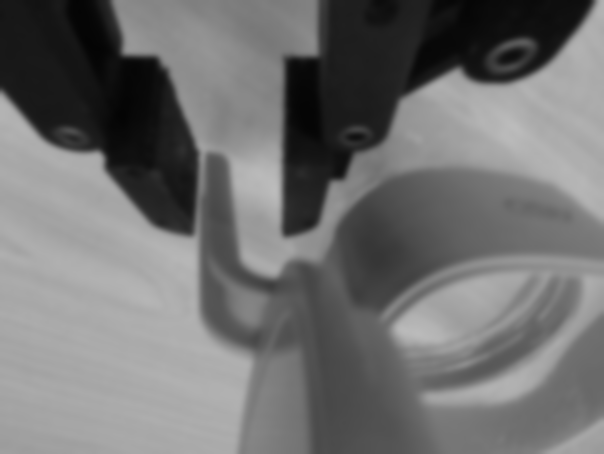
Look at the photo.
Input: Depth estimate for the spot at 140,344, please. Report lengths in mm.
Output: ~229 mm
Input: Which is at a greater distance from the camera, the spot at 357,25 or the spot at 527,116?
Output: The spot at 527,116
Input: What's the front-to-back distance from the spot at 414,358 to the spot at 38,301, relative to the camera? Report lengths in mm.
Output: ~60 mm
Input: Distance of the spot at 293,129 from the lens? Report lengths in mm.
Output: ~76 mm
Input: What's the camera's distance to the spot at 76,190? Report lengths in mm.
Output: ~169 mm
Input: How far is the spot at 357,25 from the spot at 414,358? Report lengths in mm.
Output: ~119 mm
